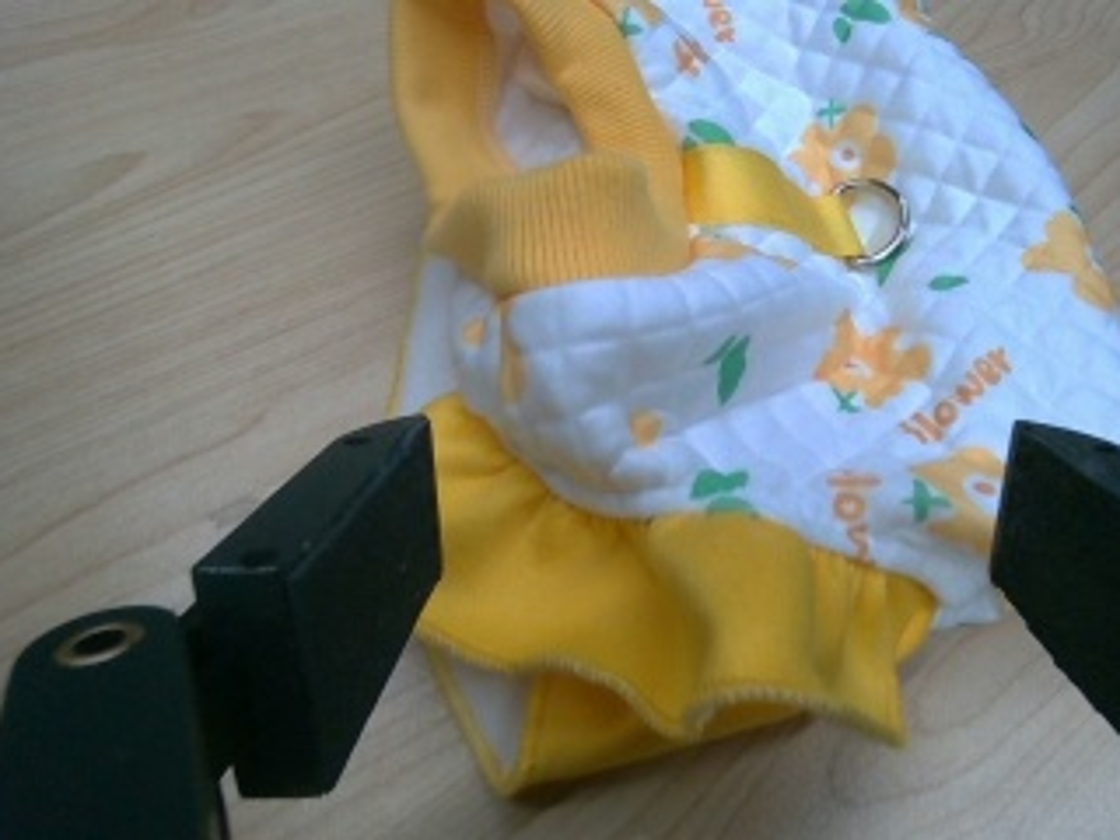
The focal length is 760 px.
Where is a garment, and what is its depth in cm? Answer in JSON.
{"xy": [722, 407], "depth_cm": 14.1}
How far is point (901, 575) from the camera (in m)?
0.135
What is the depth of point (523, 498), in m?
0.136
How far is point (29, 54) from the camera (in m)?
0.214
